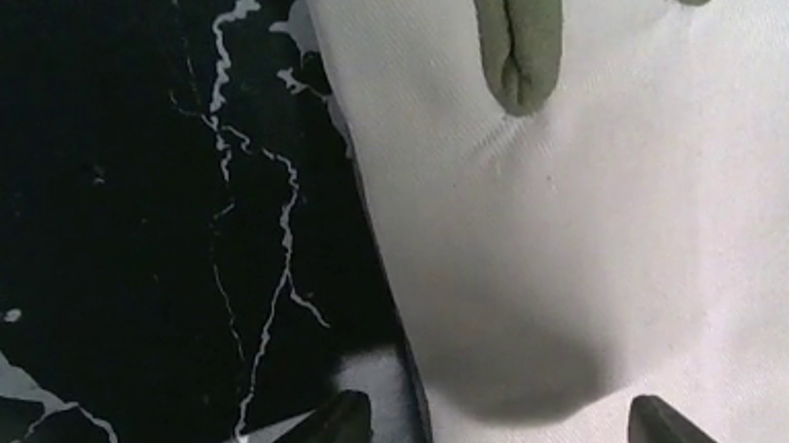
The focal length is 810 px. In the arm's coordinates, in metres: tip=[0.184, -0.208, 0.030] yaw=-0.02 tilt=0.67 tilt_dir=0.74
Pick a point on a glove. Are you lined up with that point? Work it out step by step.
Glove: at (664, 60)
Where the gripper would land if lowered vertically: (489, 402)
Gap right in the picture ~ 0.029 m
Gap up in the picture ~ 0.061 m
Picture right, in the arm's axes = (cos(yaw), sin(yaw)) = (cos(-0.02), sin(-0.02)) = (1.000, -0.020)
Picture up, in the arm's axes = (-sin(yaw), cos(yaw)) = (0.020, 1.000)
Move = gap right * picture right + gap up * picture up = 0.029 * (1.000, -0.020) + 0.061 * (0.020, 1.000) = (0.030, 0.060) m
Target = tip + move = (0.184, -0.208) + (0.030, 0.060) = (0.214, -0.148) m
Distance to move = sqrt(0.030**2 + 0.060**2) = 0.067 m
Lined up (within 0.02 m)? 0.067 >= 0.02, so no
